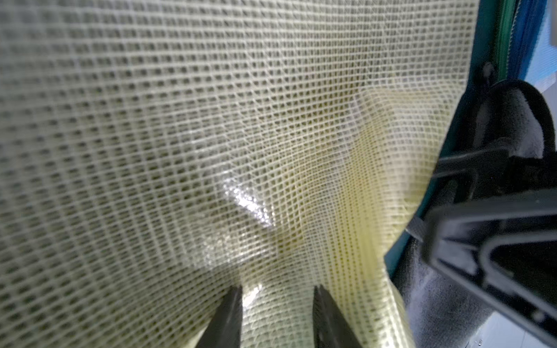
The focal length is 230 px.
Check whether the distance from the camera to the spot at (x=224, y=214) is below 20 centimeters.
yes

Depth estimate for the spot at (x=434, y=59), please.
About 10.3 centimeters from the camera.

Given 27 centimeters, is the spot at (x=316, y=215) nearer the camera than that?
yes

Depth to the spot at (x=439, y=44), please.
Roughly 10.0 centimeters.

How far do you reckon the spot at (x=439, y=44) is from the spot at (x=196, y=17)?
Best guess: 9.9 centimeters.

